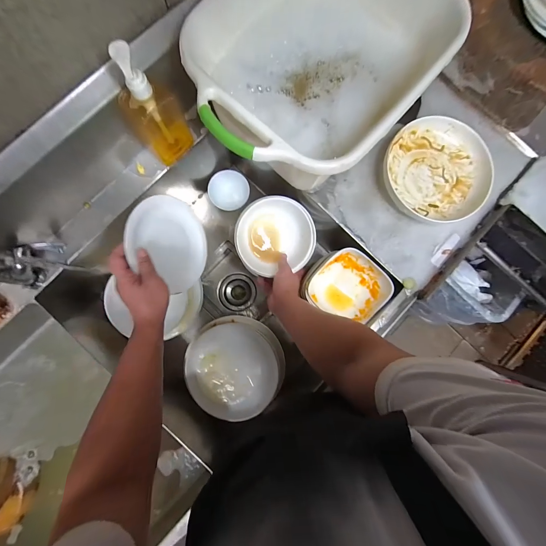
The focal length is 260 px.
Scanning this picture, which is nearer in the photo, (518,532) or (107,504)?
(518,532)

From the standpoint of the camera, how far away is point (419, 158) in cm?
57.9

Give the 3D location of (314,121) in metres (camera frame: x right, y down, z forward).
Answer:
(0.076, -0.279, 0.479)

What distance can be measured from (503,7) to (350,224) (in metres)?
0.634

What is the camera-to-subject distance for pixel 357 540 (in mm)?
152

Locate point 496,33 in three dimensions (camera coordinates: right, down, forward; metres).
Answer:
(0.516, -0.554, 0.601)

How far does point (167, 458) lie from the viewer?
1.916 ft

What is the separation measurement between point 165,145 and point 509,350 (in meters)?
1.821

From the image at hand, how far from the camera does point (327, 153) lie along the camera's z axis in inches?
18.64

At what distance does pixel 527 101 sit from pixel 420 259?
464 millimetres

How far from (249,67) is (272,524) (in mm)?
627

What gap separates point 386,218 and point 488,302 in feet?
1.909

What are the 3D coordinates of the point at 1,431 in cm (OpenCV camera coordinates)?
(-62.5, 36.4, 59.9)

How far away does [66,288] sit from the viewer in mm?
604

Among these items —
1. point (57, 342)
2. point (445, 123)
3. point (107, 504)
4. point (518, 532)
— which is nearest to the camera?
point (518, 532)

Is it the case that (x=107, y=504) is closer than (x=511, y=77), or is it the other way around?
(x=107, y=504)

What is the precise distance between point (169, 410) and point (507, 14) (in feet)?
3.937

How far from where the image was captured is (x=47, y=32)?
329 millimetres

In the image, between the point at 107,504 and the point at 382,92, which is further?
the point at 382,92

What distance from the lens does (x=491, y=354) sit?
57.44 inches

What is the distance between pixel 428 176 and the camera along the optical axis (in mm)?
579

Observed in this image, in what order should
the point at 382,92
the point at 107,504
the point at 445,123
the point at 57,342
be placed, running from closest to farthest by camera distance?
the point at 107,504
the point at 382,92
the point at 445,123
the point at 57,342

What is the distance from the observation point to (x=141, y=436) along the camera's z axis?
34.6 cm
